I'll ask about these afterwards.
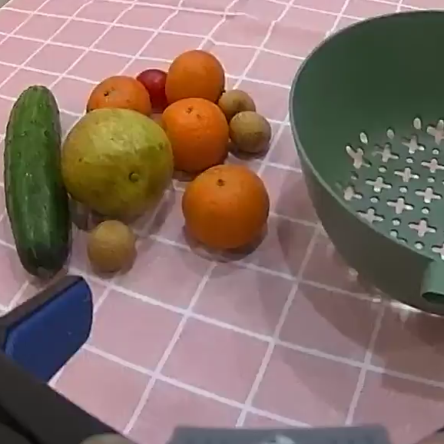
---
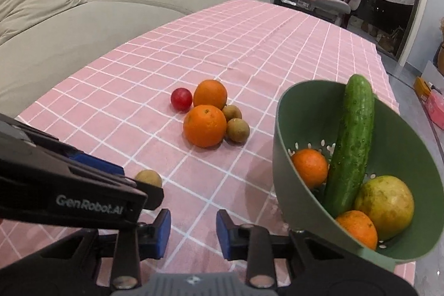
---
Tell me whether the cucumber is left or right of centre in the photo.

right

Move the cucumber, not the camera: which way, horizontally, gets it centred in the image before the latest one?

right

